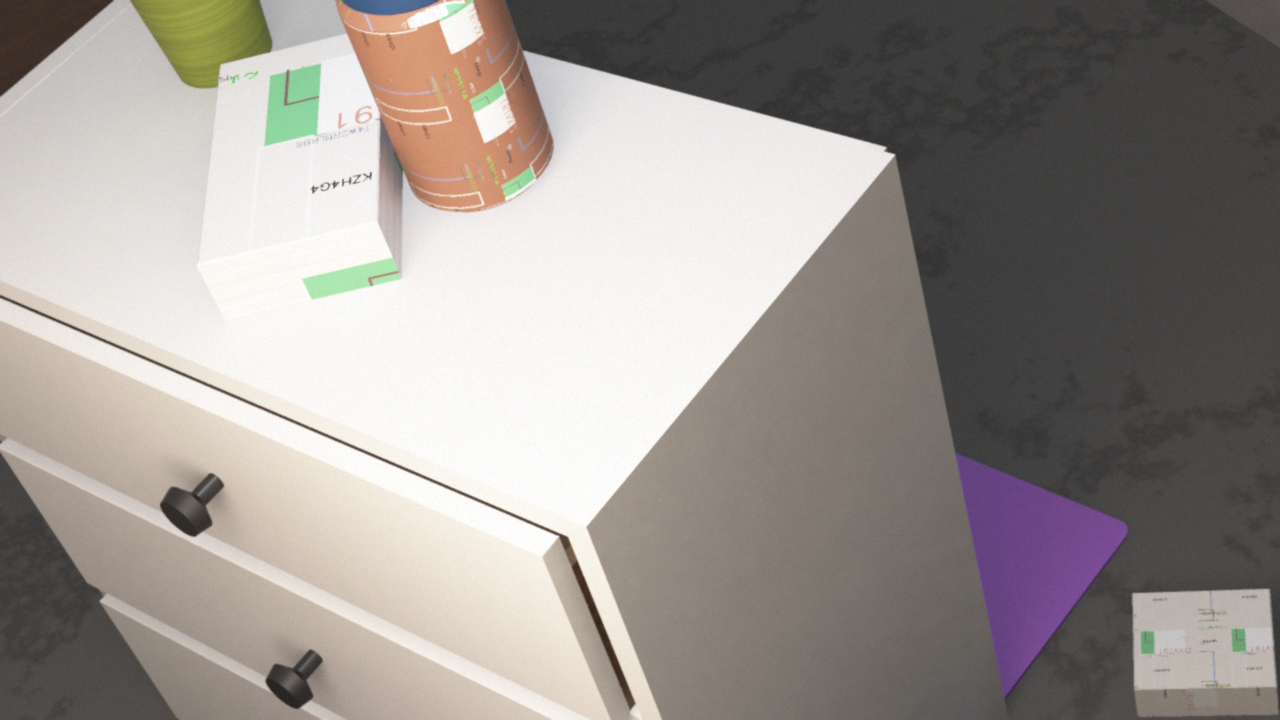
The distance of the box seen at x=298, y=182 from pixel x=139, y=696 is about two feet.
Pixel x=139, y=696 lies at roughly five feet from the camera.
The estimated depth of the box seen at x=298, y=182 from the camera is three feet.
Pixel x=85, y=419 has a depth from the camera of four feet.
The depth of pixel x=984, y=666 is four feet.
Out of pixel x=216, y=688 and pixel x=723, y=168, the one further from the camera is pixel x=216, y=688.
